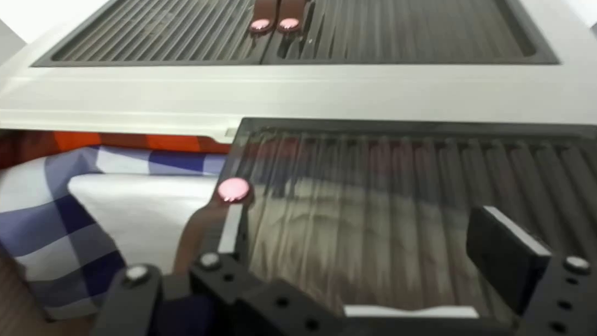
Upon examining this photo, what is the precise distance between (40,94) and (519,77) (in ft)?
1.084

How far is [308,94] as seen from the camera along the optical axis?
263mm

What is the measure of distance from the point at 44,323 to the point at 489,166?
1.391 feet

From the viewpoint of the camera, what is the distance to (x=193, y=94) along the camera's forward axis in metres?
0.275

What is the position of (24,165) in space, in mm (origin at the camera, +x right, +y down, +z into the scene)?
(-217, -2, 308)

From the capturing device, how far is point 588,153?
0.203 meters

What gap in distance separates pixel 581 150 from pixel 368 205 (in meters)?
0.112

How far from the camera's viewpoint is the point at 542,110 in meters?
0.230

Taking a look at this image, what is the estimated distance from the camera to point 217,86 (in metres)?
0.280

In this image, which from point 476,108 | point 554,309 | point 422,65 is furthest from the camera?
point 422,65

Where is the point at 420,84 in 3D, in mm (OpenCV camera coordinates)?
(77, -53, 259)

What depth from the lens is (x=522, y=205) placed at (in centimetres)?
18.6

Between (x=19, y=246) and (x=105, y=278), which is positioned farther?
(x=105, y=278)

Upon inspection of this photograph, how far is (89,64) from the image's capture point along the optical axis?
0.319 meters

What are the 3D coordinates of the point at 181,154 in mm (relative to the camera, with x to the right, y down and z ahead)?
(-88, -10, 297)

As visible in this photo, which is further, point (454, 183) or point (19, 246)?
point (19, 246)

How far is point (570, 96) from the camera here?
0.777ft

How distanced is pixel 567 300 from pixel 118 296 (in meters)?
0.107

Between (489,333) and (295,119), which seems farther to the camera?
(295,119)

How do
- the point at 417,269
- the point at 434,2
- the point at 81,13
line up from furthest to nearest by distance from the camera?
1. the point at 81,13
2. the point at 434,2
3. the point at 417,269

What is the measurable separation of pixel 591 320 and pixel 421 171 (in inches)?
4.78

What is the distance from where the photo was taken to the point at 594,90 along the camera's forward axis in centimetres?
23.9
